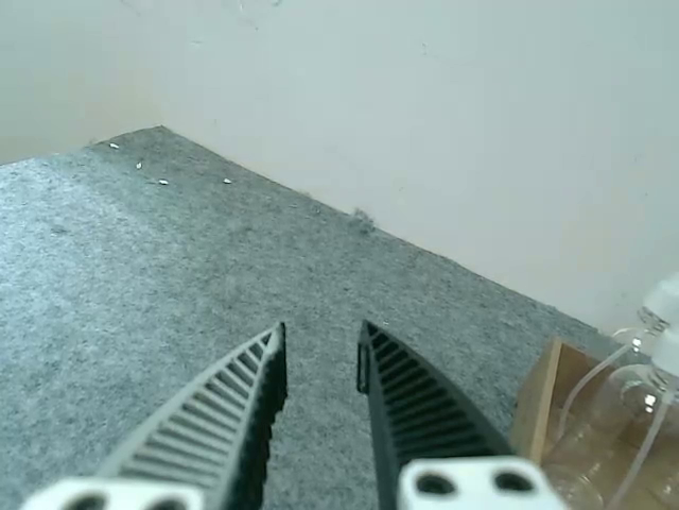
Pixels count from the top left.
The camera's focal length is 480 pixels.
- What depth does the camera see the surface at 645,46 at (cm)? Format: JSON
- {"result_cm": 36.0}
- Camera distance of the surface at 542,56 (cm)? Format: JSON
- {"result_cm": 39.9}
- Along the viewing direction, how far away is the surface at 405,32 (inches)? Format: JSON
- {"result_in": 17.6}
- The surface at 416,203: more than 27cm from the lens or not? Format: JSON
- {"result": true}
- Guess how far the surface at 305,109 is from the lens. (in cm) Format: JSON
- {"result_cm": 53.6}
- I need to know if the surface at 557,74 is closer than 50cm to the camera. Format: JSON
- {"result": true}
